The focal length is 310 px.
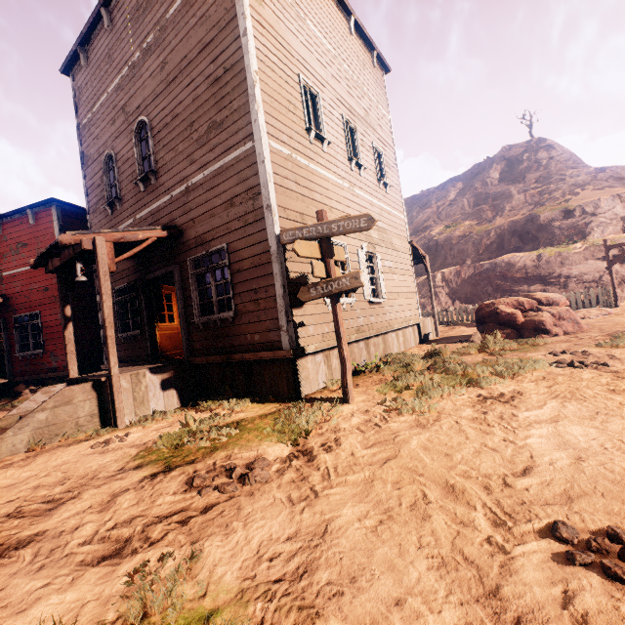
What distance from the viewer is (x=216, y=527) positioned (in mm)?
2473

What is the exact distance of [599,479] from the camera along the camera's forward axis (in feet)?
8.04

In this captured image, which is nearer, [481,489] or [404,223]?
[481,489]

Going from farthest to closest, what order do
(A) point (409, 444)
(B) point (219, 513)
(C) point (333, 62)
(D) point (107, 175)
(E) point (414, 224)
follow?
(E) point (414, 224)
(D) point (107, 175)
(C) point (333, 62)
(A) point (409, 444)
(B) point (219, 513)

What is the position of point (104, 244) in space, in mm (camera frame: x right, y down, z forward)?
(-4026, -1317, 6062)

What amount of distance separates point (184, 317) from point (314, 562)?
21.4 ft

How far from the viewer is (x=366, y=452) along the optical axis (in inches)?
130

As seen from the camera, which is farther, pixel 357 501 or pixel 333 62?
pixel 333 62

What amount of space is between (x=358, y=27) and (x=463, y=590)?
14229 millimetres

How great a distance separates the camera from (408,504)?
2461 millimetres

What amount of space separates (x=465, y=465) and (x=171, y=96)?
365 inches

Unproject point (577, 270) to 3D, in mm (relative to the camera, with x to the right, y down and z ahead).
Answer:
(14158, -2216, 16688)

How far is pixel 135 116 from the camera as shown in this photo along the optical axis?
8.41 meters

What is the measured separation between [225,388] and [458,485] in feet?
17.7

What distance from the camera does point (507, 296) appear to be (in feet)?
59.5

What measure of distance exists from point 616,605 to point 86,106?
1476 centimetres

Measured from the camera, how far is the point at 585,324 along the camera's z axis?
10711 millimetres

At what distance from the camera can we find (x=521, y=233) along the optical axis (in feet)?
76.1

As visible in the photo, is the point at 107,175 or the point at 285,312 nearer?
the point at 285,312

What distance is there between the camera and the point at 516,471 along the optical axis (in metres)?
2.67

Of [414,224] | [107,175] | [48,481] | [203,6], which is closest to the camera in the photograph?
[48,481]

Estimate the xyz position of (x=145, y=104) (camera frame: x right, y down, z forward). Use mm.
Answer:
(-4346, -5410, 8109)

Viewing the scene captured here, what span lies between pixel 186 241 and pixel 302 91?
440cm
